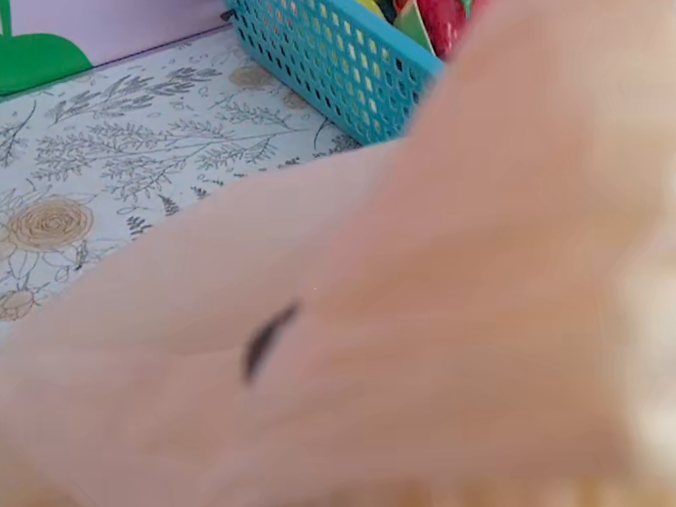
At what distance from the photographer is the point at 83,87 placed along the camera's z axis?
527 mm

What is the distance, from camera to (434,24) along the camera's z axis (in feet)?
1.59

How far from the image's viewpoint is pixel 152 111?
50.9 centimetres

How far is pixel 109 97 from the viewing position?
51.9 cm

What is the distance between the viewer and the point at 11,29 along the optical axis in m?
0.54

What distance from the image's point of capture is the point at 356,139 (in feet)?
1.60

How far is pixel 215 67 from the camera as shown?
550 mm

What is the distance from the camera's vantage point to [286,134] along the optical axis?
491 mm
